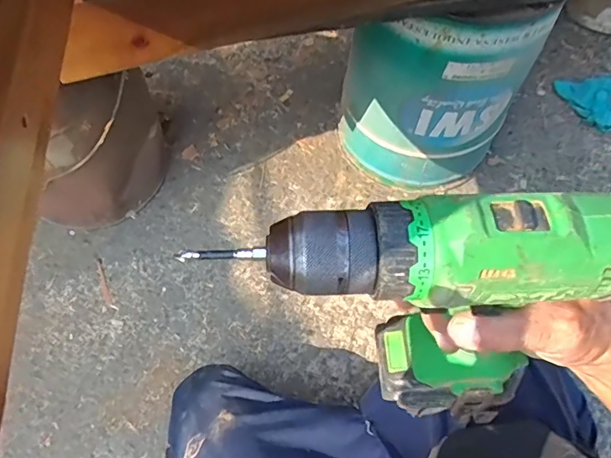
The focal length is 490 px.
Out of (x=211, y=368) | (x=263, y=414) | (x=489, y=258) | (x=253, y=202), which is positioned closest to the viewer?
(x=489, y=258)

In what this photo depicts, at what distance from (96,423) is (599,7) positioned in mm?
1249

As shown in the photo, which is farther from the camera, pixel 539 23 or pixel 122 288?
pixel 122 288

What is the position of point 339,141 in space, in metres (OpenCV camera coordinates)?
(0.067, -0.175, 0.987)

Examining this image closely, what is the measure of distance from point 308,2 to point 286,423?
1.583ft

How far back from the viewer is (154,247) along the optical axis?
876 millimetres

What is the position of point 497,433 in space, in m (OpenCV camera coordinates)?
(0.185, 0.198, 0.487)

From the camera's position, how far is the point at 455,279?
0.217 metres

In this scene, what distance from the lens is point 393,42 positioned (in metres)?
0.686

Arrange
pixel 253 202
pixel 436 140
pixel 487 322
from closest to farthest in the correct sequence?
pixel 487 322 < pixel 436 140 < pixel 253 202

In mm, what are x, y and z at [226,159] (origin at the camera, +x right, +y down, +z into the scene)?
(-157, -137, 969)

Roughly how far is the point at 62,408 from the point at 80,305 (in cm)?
16.6

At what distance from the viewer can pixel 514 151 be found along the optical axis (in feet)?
3.252

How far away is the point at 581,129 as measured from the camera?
3.324 feet

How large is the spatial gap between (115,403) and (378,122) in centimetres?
61.4

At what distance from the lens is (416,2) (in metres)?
0.582

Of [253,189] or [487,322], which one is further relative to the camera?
[253,189]

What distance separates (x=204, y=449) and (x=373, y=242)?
17.11 inches

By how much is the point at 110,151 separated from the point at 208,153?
0.235m

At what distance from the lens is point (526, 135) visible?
1.004m

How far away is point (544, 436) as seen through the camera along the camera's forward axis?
476 mm

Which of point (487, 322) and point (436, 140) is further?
point (436, 140)

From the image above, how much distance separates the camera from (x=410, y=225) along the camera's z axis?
21.9 cm
